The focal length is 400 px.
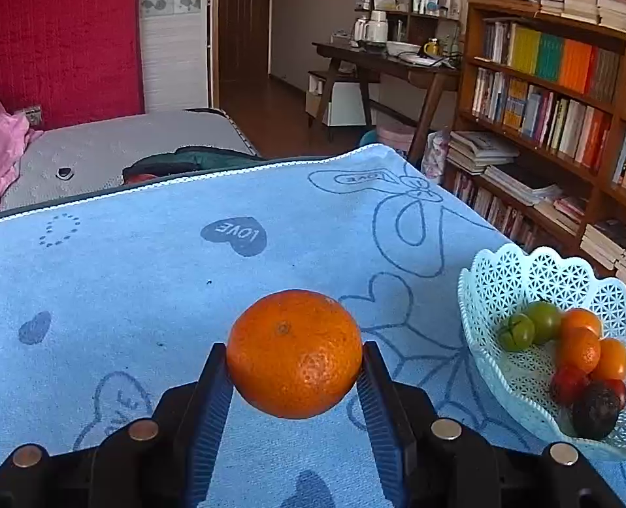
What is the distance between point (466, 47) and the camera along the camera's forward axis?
153.4cm

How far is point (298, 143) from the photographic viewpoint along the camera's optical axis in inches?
110.25

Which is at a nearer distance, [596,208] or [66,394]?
[66,394]

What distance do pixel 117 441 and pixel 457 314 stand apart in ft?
0.98

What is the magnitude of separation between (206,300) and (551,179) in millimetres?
1688

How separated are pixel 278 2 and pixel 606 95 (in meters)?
4.55

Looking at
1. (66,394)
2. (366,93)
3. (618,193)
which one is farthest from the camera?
(366,93)

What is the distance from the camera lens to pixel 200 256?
1.206 feet

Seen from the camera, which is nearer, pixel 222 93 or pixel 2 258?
pixel 2 258

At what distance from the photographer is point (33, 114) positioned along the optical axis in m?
2.22

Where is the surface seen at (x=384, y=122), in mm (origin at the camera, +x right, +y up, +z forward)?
(499, 905, 2648)

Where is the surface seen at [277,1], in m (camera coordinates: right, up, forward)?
(-0.423, 3.236, 4.422)

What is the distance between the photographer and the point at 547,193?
4.710ft

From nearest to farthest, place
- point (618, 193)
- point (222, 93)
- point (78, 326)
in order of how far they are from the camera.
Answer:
1. point (78, 326)
2. point (618, 193)
3. point (222, 93)

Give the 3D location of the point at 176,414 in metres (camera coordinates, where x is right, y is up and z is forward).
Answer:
(-0.031, -0.038, 0.084)

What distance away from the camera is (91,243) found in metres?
0.38

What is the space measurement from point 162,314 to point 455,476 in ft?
0.92

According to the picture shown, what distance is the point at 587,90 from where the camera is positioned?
1.12 metres

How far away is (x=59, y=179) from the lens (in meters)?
1.27

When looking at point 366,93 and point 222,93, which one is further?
point 222,93

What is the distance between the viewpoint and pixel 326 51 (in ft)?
7.70

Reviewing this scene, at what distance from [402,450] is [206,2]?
138.51 inches

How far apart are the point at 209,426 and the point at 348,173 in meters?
0.49
